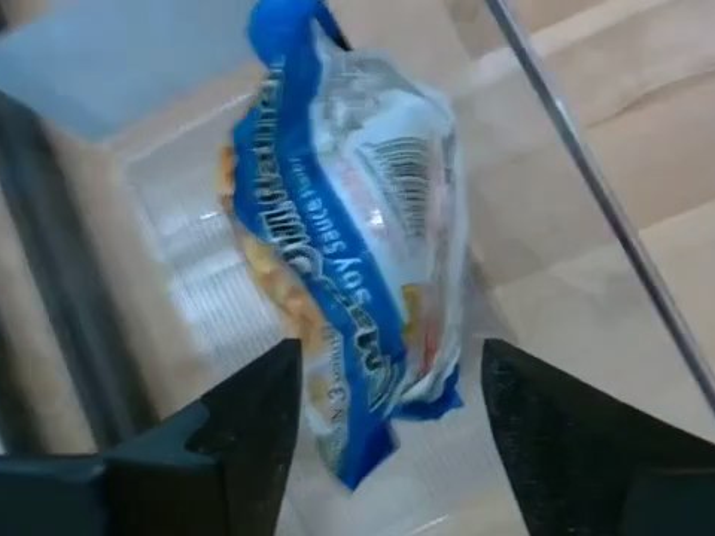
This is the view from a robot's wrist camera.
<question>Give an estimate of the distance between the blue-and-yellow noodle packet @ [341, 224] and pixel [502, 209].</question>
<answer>0.122 m</answer>
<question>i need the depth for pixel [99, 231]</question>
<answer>0.218 m</answer>
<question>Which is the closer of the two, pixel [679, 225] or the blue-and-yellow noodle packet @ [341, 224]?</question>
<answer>The blue-and-yellow noodle packet @ [341, 224]</answer>
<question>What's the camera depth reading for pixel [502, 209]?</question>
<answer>0.208 m</answer>
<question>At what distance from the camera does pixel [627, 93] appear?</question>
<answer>0.207 m</answer>
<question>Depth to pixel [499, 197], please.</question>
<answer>0.208 m</answer>
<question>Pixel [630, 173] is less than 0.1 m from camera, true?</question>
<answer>No</answer>
